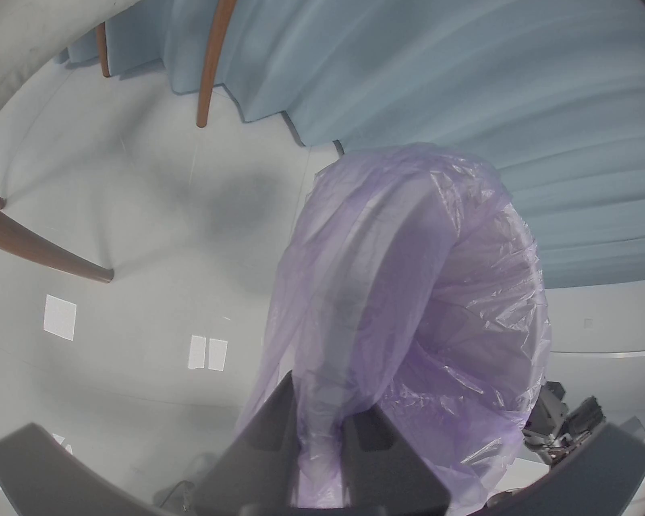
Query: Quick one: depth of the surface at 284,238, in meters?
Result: Roughly 0.543 meters.
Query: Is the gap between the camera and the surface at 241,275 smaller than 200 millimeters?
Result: no
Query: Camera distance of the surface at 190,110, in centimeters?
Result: 41.6 centimeters, roughly.
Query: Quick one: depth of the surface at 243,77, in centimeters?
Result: Depth: 39.5 centimeters.
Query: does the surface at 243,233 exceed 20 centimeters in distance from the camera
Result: yes
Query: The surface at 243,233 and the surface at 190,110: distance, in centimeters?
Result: Approximately 36.6 centimeters.
